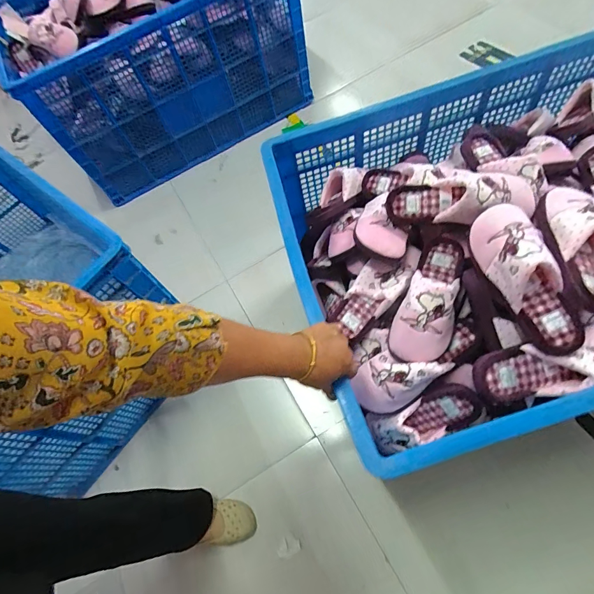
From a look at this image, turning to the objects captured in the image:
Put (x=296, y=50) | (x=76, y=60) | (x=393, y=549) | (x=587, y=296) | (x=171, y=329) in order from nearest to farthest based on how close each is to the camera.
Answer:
(x=171, y=329)
(x=587, y=296)
(x=393, y=549)
(x=76, y=60)
(x=296, y=50)

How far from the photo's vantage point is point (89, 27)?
3.447 ft

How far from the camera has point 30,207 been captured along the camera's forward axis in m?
1.295

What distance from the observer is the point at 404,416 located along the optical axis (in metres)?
0.612

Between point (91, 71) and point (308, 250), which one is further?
point (91, 71)

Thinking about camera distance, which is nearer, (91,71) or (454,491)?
(454,491)

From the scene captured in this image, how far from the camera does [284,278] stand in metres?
1.203

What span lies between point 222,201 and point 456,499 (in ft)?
4.585

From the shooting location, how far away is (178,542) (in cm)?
77.0

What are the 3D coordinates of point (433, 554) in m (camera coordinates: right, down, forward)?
(0.328, 0.621, 0.857)

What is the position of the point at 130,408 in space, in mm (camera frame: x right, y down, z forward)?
(-454, 304, 973)

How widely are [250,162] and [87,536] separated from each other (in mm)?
1397

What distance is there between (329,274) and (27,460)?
0.773m

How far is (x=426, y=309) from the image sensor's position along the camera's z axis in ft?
1.938

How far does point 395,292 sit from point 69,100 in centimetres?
113.1

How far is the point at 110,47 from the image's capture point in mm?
1023

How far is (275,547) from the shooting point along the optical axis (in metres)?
0.901

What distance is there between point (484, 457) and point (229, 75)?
1502mm

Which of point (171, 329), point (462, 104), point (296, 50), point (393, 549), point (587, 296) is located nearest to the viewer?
point (171, 329)

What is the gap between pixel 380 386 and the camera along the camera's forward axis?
0.609 m

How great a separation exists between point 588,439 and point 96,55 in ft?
5.430

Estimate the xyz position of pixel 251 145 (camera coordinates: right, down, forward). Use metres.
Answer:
(-0.196, -0.652, 1.534)
